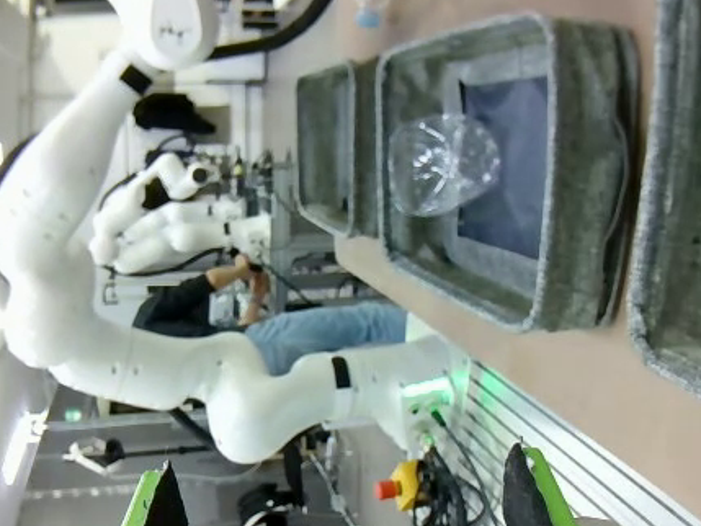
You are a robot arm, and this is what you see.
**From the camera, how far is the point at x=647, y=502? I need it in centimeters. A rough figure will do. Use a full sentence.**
The point at x=647, y=502 sits 54 cm from the camera.

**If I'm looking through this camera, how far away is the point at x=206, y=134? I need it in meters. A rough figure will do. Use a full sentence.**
From where the picture was taken, the point at x=206, y=134 is about 5.51 m away.

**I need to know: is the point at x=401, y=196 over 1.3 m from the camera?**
No

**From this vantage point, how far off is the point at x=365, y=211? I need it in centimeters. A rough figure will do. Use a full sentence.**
Along the camera's viewing axis, the point at x=365, y=211 is 72 cm out.

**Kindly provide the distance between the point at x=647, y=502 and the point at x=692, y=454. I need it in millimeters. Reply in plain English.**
Straight-line distance, the point at x=647, y=502 to the point at x=692, y=454: 263 mm.

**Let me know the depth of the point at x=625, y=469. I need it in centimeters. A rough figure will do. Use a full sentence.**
The point at x=625, y=469 sits 58 cm from the camera.

